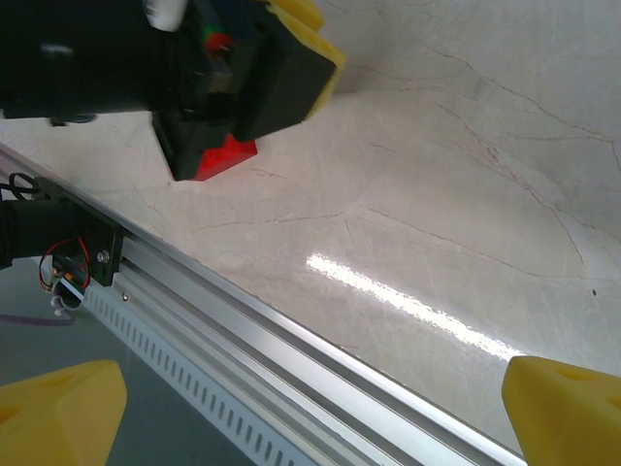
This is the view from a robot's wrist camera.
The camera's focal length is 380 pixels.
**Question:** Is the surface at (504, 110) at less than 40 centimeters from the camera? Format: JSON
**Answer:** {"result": true}

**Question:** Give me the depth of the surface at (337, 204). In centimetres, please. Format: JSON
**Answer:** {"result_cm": 25.0}

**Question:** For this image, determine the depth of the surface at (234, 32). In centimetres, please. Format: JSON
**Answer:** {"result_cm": 12.7}

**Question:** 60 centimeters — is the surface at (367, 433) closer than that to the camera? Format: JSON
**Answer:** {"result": true}

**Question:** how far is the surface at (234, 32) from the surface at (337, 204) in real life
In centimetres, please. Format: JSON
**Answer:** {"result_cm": 13.9}

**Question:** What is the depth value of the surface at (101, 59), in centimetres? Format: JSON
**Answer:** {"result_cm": 12.4}

